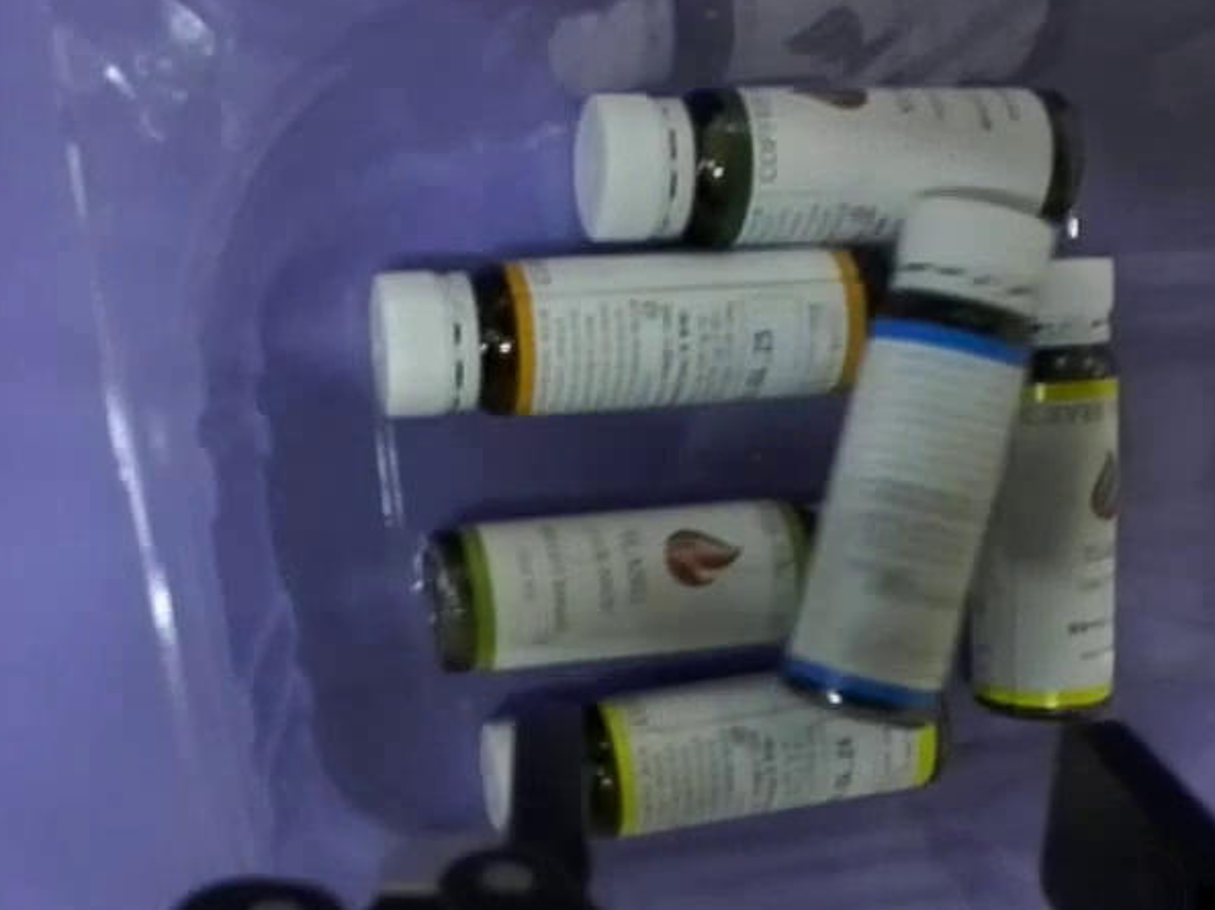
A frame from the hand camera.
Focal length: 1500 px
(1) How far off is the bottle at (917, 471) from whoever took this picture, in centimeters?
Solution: About 22.2cm
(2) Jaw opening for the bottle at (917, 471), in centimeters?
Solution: About 2.4cm
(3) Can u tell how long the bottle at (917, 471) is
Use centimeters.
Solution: About 7.9cm
